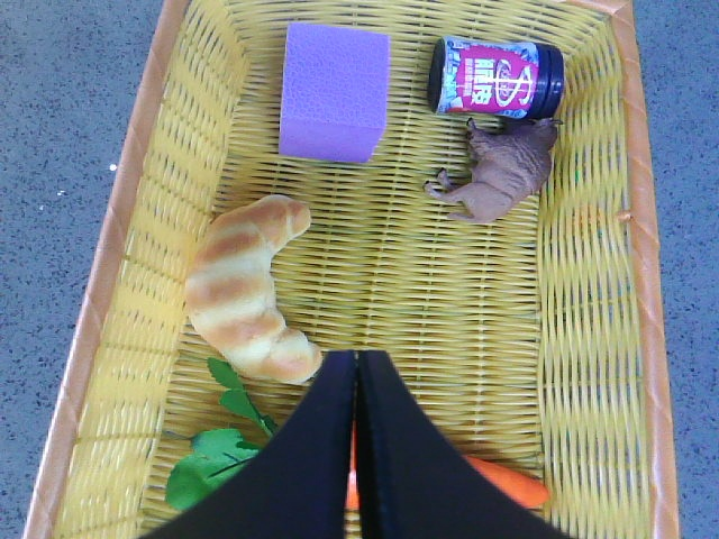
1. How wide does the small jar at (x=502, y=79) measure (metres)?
0.043 m.
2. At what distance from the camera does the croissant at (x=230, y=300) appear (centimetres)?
29.7 cm.
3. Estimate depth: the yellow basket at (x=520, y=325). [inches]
13.7 in.
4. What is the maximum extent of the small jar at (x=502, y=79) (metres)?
0.084 m.
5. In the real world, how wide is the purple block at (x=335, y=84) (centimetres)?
5.9 cm.
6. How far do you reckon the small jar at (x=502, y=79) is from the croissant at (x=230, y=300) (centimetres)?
21.5 cm.
